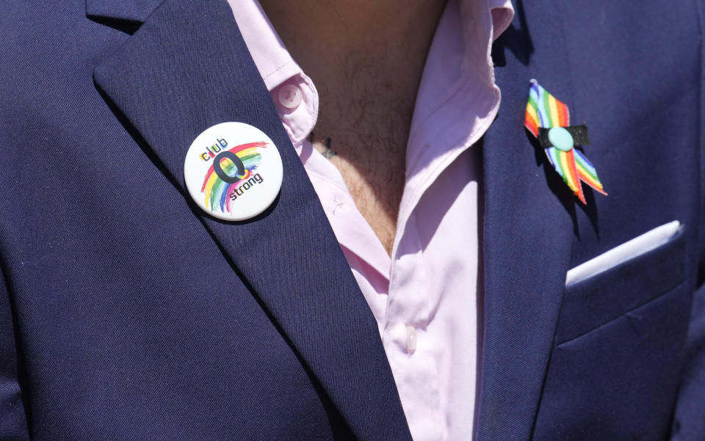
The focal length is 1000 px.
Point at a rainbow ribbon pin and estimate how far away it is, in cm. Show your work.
Position in the image: (560, 139)
Edge pixels: (531, 81), (606, 195)
Apparent size = √((606 - 531)² + (195 - 81)²) = 136 px
Physical size ≈ 7.6 cm
Distance from the camera = focal length · physical size / apparent size = 1000 · 7.6 / 136 = 55.9 cm
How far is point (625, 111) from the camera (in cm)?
58.5
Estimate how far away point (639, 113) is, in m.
0.590
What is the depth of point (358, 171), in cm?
56.5
